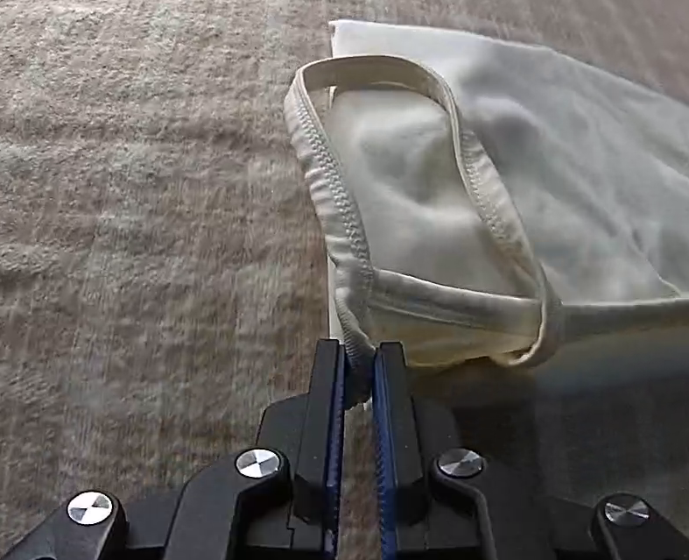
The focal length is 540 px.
Query: closer to camera: point x=226, y=364 or point x=261, y=67?
Result: point x=226, y=364
Query: depth from camera for point x=209, y=287
No need to be exact.
Result: approximately 154mm
Query: Need depth of point x=29, y=294 from the camera. No need to be exact.
Result: approximately 138mm
Query: How far back from the lens is point x=411, y=445? No need to be exact.
Result: approximately 86mm
Query: What's the length of the vector from point x=411, y=445 to point x=634, y=477? No need to be exact.
Result: approximately 125mm
Query: Work out how far point x=209, y=287 is from point x=226, y=364. No need to be exact.
Result: approximately 23mm
